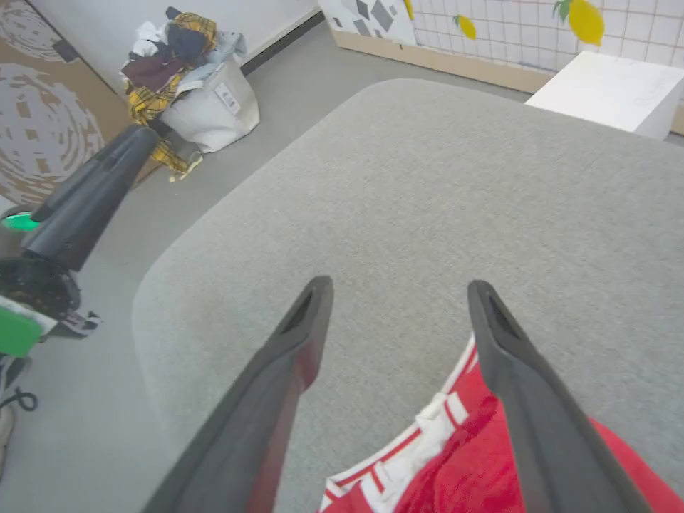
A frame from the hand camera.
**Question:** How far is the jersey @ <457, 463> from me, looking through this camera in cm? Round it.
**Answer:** Roughly 18 cm from the viewpoint.

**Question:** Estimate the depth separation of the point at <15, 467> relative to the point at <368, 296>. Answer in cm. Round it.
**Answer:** By about 87 cm.

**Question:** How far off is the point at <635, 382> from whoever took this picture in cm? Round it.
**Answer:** Its depth is about 18 cm.

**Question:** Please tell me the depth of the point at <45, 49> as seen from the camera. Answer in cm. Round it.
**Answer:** 128 cm, roughly.

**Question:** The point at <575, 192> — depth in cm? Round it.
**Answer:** The depth is 27 cm.

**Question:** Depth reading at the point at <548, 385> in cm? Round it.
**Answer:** The depth is 7 cm.

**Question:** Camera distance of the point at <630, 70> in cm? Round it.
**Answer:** Approximately 62 cm.

